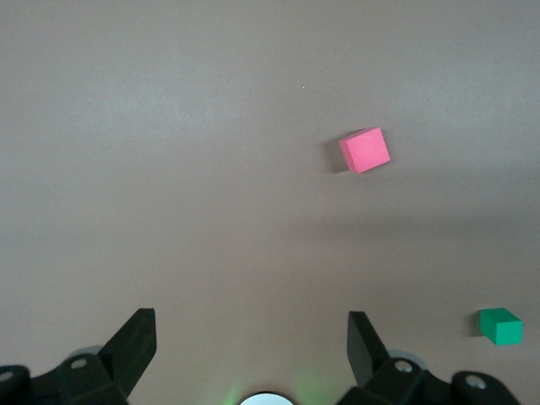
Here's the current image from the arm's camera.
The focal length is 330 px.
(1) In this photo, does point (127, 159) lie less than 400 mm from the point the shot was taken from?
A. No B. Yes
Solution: A
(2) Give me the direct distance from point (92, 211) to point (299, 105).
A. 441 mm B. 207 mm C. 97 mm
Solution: A
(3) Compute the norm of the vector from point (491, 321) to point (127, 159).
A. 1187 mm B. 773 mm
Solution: B
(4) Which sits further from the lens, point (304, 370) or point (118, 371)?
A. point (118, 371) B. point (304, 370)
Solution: B
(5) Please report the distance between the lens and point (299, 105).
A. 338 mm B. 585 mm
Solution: B
